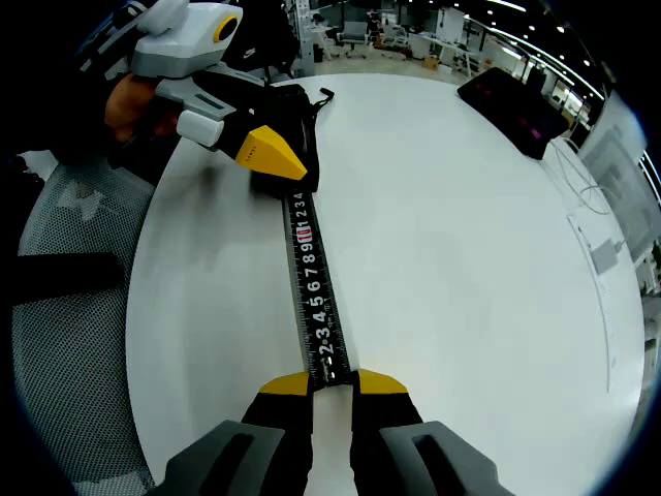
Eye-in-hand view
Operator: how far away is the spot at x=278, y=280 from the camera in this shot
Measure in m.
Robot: Approx. 0.157 metres
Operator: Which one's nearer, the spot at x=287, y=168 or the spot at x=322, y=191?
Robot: The spot at x=287, y=168
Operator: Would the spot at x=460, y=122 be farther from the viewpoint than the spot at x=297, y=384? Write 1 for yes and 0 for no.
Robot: 1
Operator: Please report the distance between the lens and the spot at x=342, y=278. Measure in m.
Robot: Approx. 0.155 metres
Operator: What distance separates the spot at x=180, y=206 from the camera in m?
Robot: Approx. 0.202 metres
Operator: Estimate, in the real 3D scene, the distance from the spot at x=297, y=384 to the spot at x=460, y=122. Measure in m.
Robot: Approx. 0.386 metres
